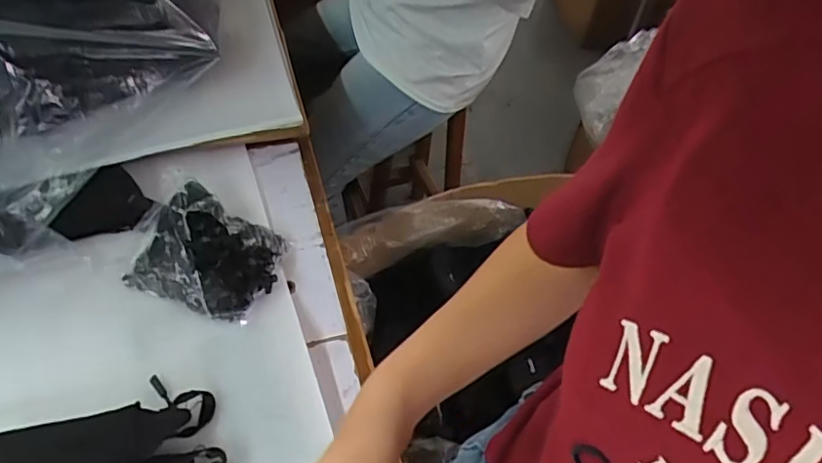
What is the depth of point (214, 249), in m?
0.607
